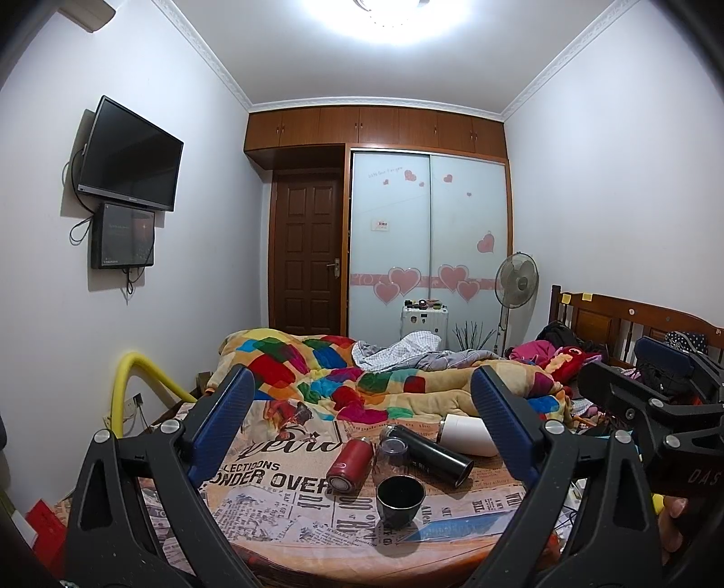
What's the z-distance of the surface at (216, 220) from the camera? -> ~1.975 metres
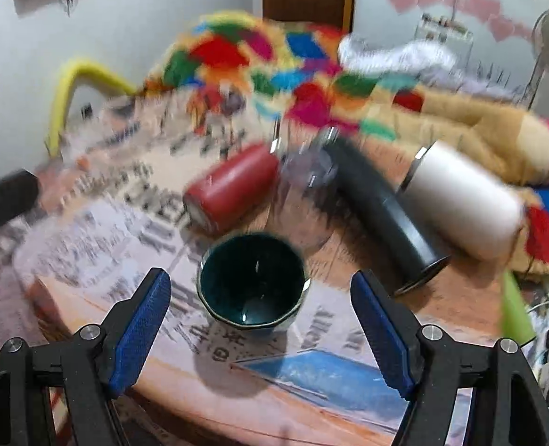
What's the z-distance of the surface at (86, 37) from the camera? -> ~0.960 metres
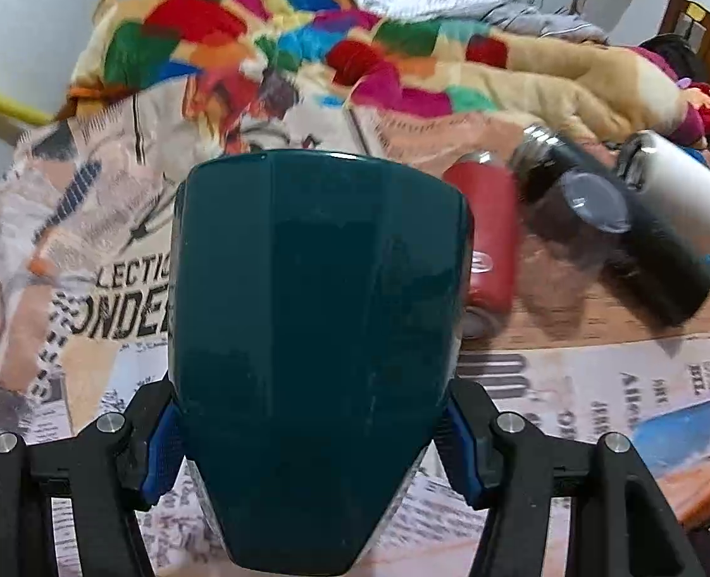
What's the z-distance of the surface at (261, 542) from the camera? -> ~0.083 metres
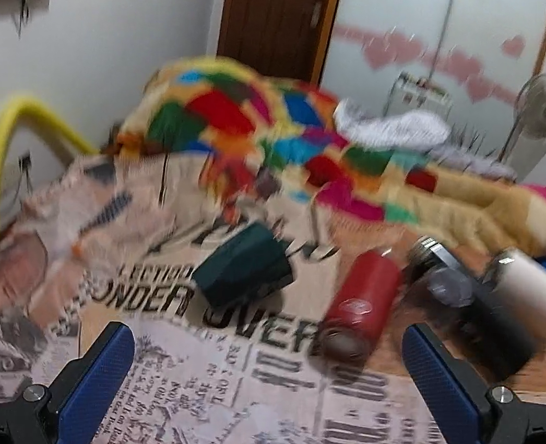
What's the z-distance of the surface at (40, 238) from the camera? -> ~0.399 metres
